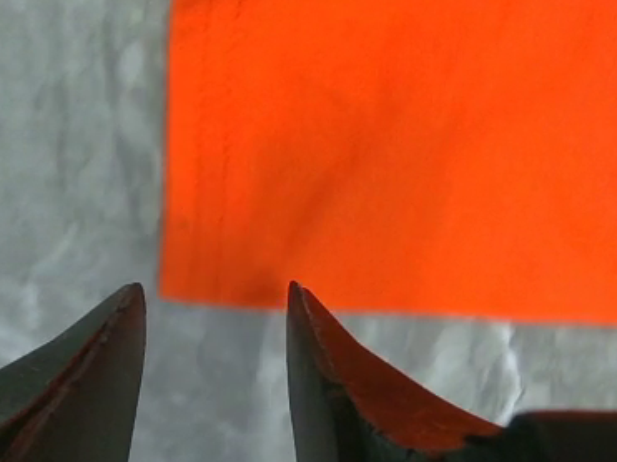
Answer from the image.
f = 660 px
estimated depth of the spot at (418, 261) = 0.177 meters
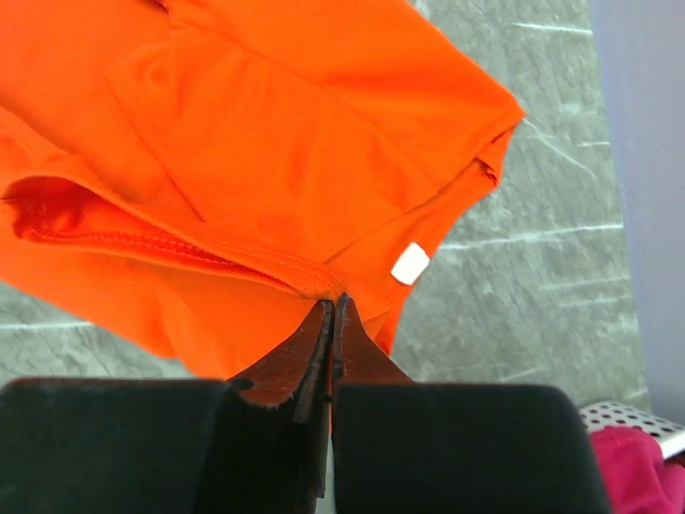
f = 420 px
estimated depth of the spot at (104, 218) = 0.212 meters
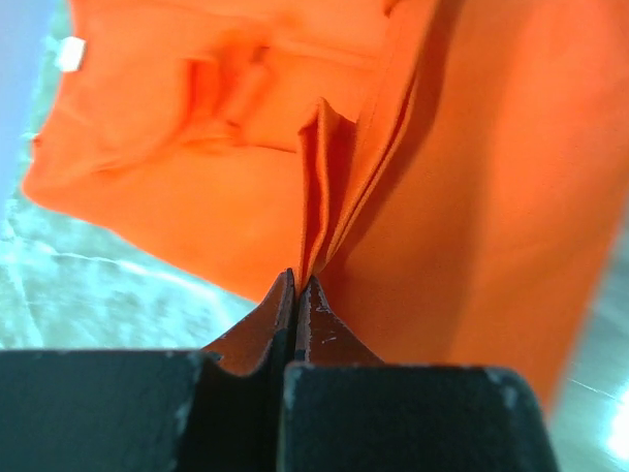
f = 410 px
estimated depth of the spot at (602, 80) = 0.172 meters
